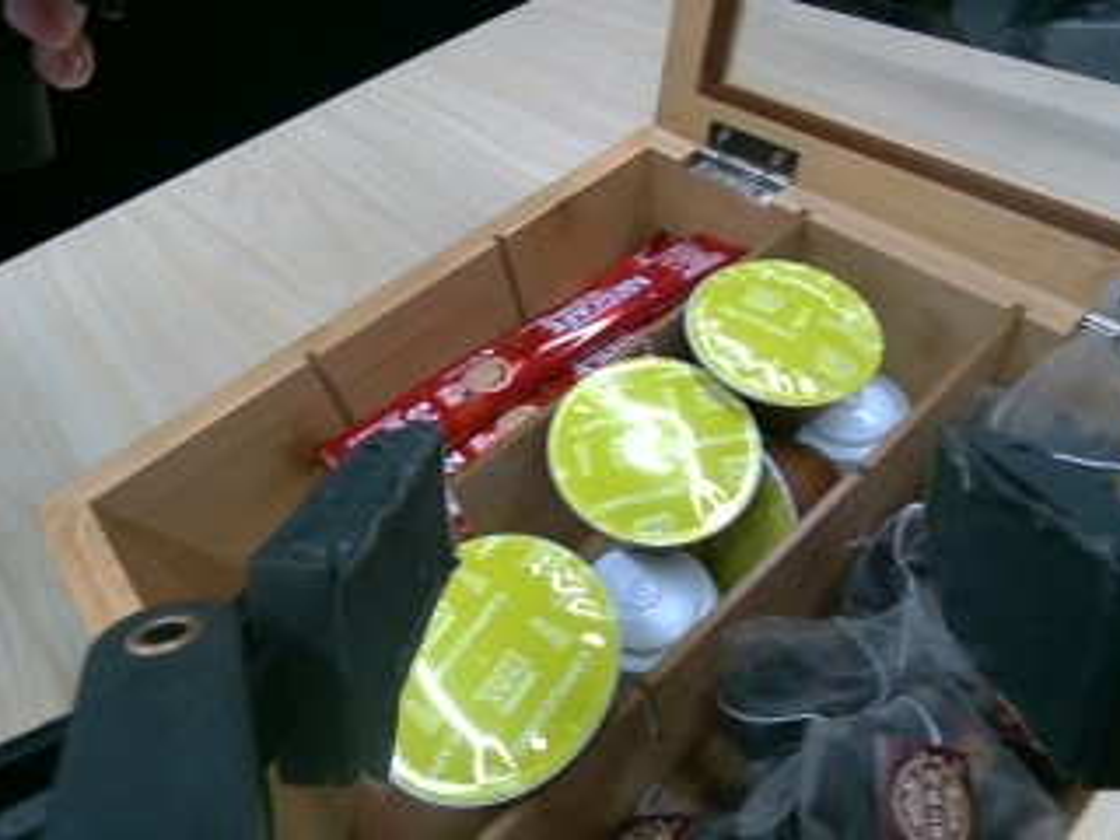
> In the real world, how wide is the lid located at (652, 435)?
0.053 m
